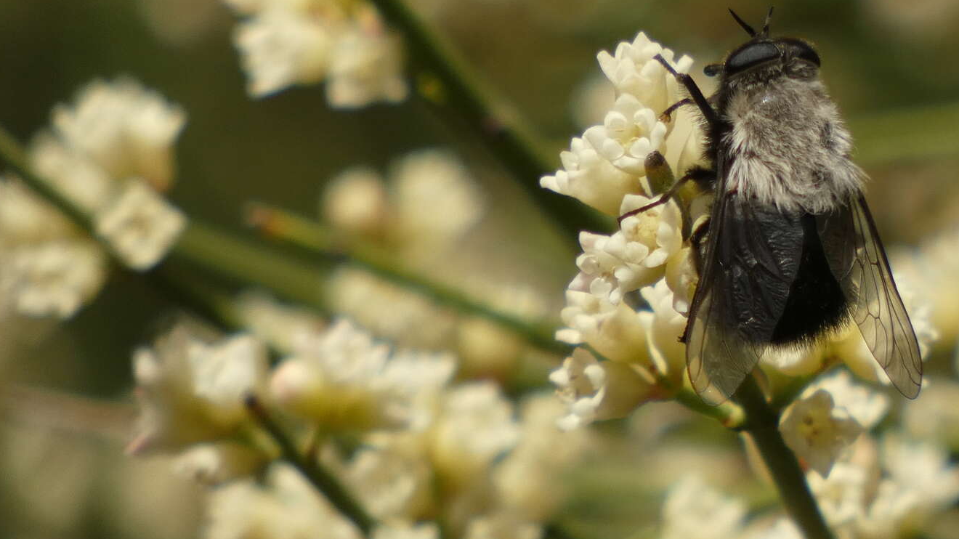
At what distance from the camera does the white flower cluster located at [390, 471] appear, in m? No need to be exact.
approx. 0.11 m
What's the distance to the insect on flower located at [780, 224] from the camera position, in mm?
approx. 95 mm
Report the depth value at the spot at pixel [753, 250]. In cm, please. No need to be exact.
approx. 9 cm
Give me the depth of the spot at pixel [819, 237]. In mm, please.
approx. 96 mm
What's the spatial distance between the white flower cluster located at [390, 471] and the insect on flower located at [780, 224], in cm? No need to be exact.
approx. 2 cm
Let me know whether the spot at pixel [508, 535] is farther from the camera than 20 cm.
no
